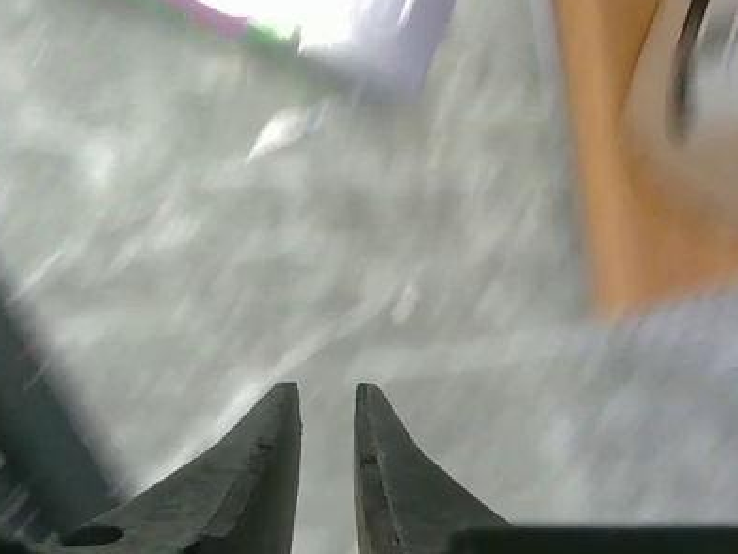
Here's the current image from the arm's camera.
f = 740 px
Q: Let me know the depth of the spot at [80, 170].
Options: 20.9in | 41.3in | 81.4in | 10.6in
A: 10.6in
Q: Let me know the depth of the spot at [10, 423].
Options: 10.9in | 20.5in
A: 10.9in
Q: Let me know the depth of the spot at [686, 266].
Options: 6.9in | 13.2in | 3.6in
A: 13.2in
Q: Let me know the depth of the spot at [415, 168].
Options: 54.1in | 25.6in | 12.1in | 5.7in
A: 12.1in
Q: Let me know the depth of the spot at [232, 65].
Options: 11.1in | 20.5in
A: 11.1in
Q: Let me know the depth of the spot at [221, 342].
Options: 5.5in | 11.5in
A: 11.5in
